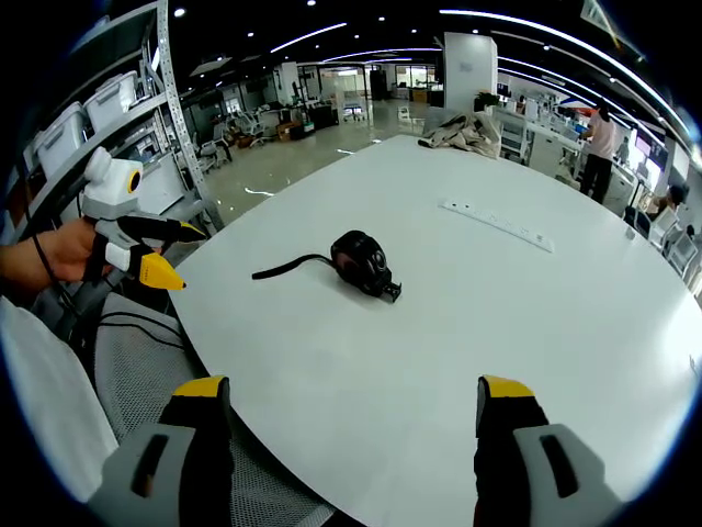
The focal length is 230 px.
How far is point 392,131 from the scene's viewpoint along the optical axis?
3.895 metres

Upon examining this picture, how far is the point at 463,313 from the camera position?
12.45 inches

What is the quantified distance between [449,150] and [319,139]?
3.739 m

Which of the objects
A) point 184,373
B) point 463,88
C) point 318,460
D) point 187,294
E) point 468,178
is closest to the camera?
point 318,460

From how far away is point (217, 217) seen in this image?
2.992 ft

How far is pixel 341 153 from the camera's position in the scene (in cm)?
311.7

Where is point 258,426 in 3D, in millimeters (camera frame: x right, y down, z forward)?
(-123, 197, 227)

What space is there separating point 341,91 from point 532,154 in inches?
180.69

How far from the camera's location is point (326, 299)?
0.362 metres

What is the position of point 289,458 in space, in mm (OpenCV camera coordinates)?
(-78, 220, 199)

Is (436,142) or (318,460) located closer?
(318,460)

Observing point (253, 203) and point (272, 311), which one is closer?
point (272, 311)

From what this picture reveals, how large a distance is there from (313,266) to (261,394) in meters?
0.238

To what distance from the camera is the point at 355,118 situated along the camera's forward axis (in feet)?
15.339

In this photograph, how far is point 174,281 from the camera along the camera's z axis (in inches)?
6.62

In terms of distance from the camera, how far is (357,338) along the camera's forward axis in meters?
0.309

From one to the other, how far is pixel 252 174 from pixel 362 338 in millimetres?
3458

